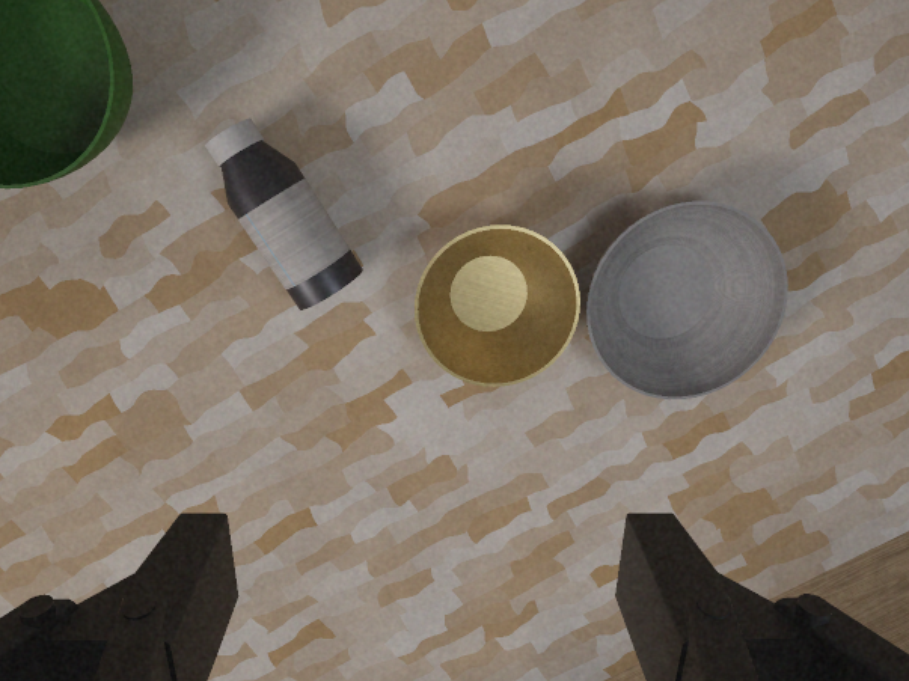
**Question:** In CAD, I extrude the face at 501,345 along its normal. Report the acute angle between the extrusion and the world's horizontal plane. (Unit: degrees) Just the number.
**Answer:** 35

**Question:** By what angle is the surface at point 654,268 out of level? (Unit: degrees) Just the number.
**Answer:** 0

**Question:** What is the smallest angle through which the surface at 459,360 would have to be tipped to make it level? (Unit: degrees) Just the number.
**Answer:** 63

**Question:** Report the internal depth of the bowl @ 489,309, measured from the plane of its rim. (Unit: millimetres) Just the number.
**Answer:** 38

